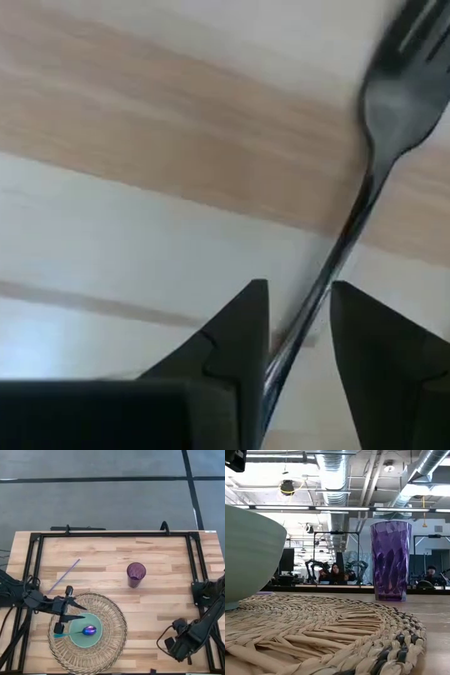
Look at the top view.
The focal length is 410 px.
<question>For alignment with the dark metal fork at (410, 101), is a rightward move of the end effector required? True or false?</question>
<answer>True</answer>
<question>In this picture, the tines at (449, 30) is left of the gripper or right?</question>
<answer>Right</answer>
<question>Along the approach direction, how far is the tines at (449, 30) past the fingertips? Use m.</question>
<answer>0.011 metres</answer>
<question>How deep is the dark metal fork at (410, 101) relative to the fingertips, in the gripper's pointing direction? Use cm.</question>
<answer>1.2 centimetres</answer>
